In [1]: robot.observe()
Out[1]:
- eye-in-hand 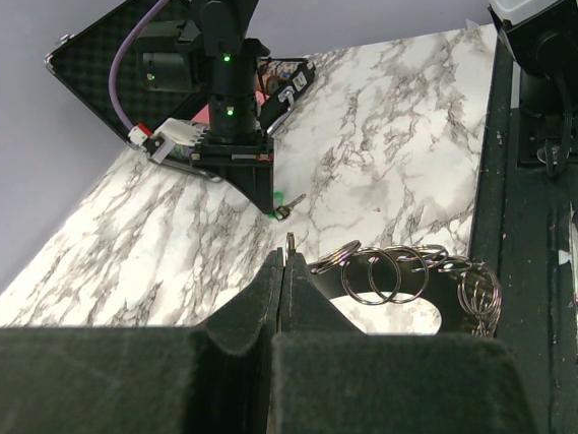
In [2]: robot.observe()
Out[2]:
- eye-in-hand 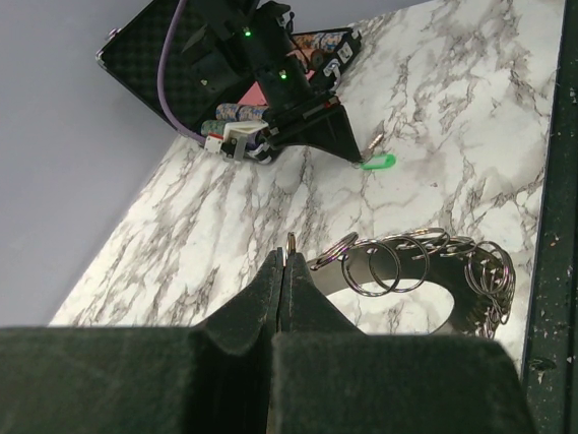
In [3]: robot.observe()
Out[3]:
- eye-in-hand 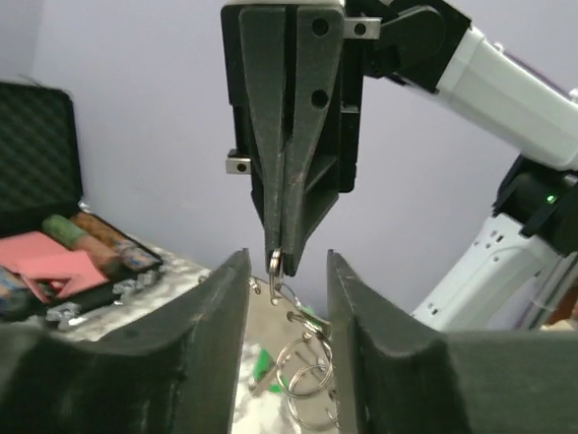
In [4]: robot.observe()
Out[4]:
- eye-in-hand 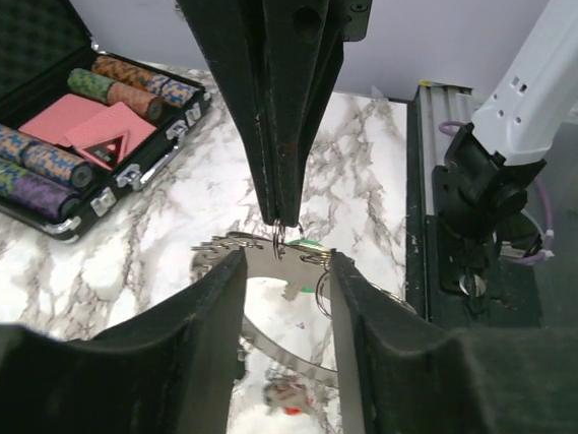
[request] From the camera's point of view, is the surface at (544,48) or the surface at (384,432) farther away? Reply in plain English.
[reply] The farther one is the surface at (544,48).
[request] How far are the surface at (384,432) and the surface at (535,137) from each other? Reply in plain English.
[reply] Straight line: 364 millimeters.
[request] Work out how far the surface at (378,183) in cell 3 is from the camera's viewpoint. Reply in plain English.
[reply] Close to 703 millimeters.
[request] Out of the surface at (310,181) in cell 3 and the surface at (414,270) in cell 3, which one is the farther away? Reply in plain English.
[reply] The surface at (414,270) in cell 3 sits farther back.
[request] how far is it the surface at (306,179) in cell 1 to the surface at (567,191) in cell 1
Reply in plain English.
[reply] It comes to 314 millimeters.
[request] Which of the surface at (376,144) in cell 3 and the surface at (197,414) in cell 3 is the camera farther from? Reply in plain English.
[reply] The more distant is the surface at (376,144) in cell 3.
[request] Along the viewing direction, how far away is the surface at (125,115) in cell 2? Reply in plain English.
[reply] 804 millimeters, roughly.
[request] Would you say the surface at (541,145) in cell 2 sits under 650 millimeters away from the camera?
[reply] Yep
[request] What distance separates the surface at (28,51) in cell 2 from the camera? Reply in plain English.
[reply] I'd estimate 669 millimeters.
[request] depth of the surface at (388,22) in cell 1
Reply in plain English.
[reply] Looks like 754 millimeters.
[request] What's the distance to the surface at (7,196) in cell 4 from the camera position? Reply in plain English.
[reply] I'd estimate 456 millimeters.
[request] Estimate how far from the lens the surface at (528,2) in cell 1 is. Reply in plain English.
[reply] It's 359 millimeters away.
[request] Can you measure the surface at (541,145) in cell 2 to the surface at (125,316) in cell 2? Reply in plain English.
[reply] I'd say 584 millimeters.
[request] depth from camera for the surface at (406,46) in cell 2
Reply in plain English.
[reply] It's 632 millimeters away.
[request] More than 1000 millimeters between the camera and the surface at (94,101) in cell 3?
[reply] Nope
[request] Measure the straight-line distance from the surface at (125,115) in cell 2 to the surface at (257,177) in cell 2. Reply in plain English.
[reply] Around 356 millimeters, point to point.
